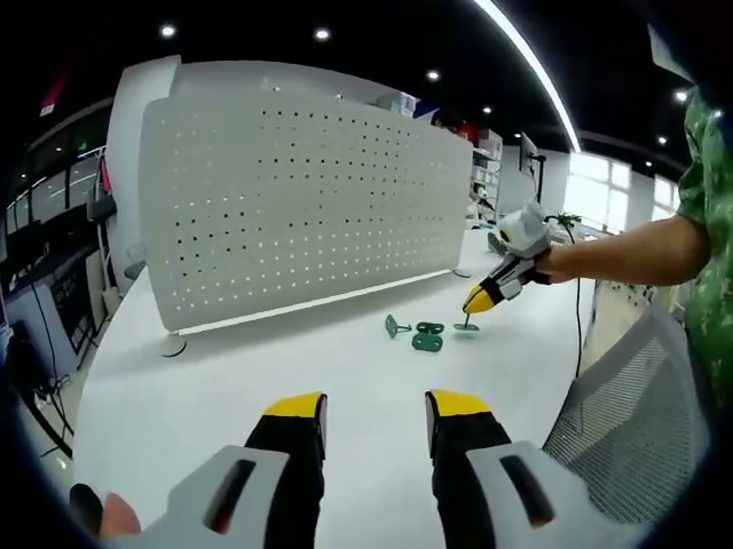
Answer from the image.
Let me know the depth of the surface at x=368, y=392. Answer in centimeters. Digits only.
25.8

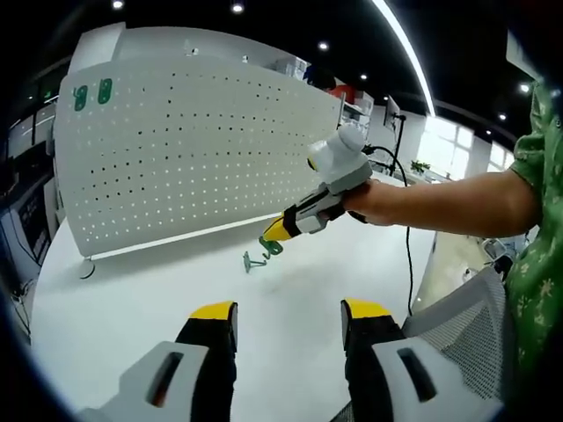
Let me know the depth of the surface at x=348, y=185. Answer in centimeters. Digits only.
21.6

